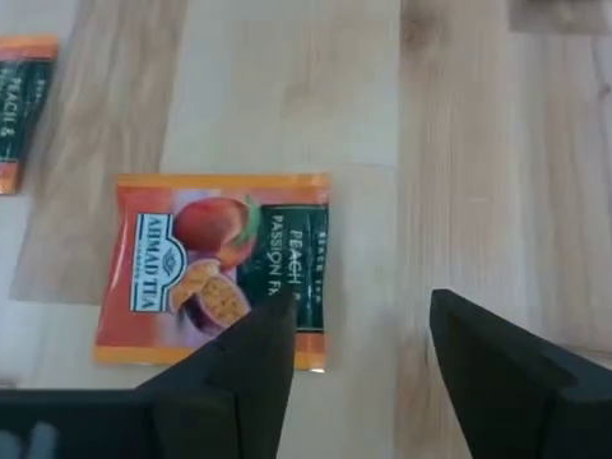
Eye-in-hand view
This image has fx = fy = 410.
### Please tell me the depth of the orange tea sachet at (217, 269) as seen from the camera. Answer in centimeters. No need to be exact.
14 centimeters

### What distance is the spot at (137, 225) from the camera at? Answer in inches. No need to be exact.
6 inches

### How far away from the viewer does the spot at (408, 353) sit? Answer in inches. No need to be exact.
5 inches

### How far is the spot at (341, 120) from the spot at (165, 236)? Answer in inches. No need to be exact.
3 inches

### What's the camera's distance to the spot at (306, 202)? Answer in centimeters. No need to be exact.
14 centimeters

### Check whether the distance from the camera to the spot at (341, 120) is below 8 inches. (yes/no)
yes

